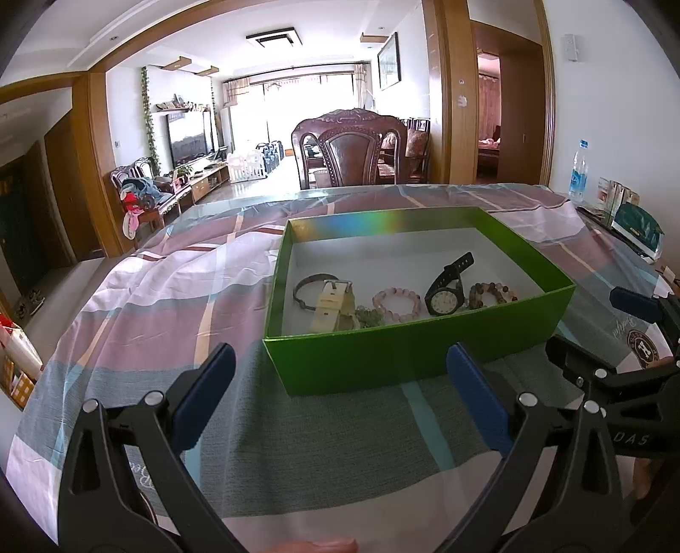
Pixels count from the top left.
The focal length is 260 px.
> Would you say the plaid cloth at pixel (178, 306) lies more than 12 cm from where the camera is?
Yes
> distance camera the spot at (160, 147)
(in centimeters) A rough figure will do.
289
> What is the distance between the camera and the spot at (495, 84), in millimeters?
3909
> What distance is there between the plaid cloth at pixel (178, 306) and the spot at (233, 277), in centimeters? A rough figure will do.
9
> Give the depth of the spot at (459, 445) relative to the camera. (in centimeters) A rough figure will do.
15
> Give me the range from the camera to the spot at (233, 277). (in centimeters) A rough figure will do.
35
